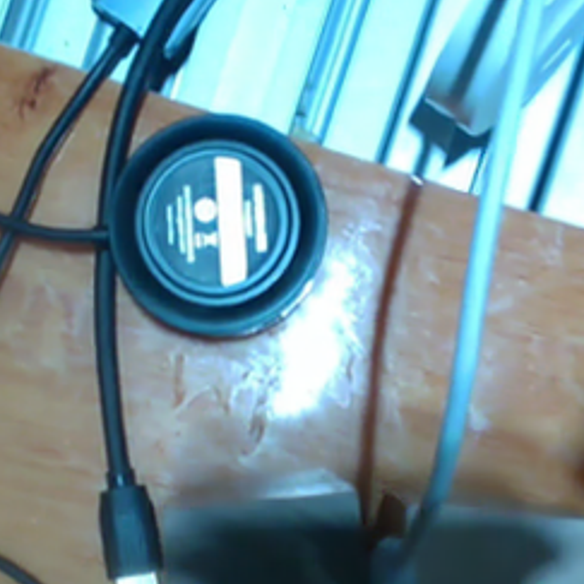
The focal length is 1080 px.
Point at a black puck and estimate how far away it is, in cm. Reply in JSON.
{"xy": [217, 198], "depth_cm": 29.3}
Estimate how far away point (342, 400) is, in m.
0.312
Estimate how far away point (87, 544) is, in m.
0.313
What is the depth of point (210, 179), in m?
0.293
